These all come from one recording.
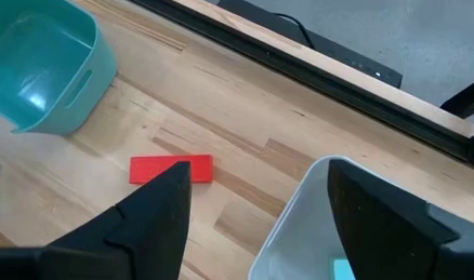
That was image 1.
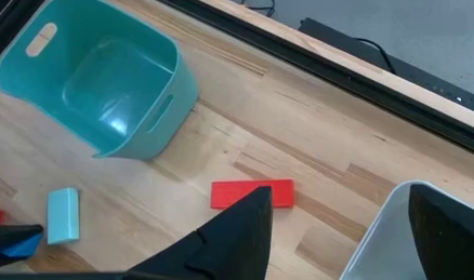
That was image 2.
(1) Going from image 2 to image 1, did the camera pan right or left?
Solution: right
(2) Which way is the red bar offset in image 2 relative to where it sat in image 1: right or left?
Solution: right
